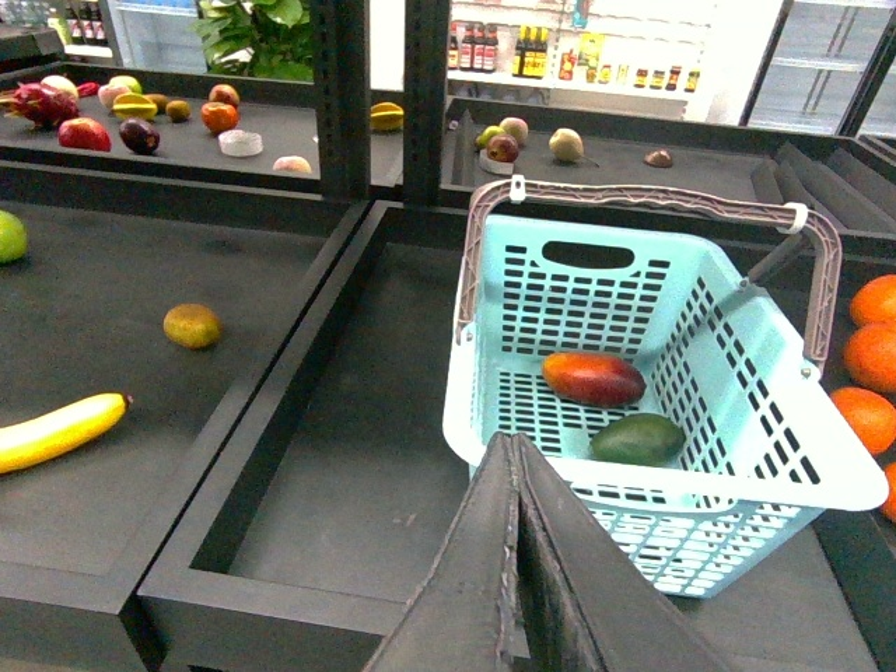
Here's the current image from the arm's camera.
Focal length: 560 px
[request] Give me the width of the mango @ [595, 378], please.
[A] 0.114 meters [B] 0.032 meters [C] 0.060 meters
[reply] C
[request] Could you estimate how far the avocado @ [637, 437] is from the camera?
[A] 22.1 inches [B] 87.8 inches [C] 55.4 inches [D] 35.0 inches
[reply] A
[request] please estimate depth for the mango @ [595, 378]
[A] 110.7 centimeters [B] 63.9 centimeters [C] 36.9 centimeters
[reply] B
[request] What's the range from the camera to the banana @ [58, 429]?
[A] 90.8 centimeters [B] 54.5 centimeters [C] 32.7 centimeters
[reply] B
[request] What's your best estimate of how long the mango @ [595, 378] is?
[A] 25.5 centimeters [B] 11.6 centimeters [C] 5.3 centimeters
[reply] B
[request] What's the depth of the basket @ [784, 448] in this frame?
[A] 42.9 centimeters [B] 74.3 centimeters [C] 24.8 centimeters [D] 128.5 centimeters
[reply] A
